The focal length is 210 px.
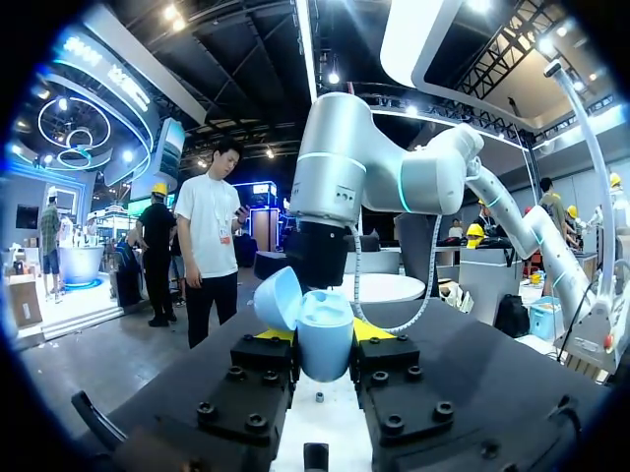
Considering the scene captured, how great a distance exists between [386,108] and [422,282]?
2.96 meters

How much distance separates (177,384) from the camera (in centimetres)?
19.0

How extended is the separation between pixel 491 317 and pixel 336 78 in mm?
3204

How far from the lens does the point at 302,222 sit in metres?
0.26

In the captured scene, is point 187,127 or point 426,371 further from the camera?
point 187,127

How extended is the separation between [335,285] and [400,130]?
5.26 meters

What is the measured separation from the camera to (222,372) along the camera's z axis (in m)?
0.26

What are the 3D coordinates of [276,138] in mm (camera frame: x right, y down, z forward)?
(-1325, -2813, 5086)

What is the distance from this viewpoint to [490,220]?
201.4 centimetres

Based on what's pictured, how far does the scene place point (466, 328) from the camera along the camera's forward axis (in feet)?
1.23

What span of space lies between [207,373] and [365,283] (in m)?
0.94

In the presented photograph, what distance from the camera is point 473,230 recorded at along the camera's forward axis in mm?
1740

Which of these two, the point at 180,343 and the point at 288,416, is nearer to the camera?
the point at 288,416

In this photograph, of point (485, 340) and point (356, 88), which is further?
point (356, 88)

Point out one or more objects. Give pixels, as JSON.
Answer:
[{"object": "light blue earbud case", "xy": [324, 346]}]

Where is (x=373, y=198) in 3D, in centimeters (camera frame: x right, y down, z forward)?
(7.3, -6.3, 29.7)

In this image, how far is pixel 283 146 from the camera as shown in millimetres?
5472

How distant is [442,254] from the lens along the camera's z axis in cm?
237.5
